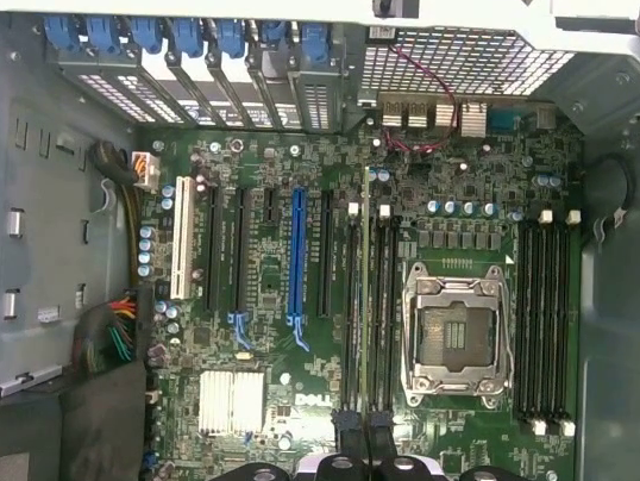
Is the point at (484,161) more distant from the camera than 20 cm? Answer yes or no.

Yes.

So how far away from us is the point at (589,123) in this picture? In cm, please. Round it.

Roughly 28 cm from the viewpoint.

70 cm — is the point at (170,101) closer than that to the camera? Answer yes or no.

Yes.

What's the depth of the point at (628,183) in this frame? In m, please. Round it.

It's 0.28 m away.

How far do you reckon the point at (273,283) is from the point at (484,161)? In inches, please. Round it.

I get 7 in.

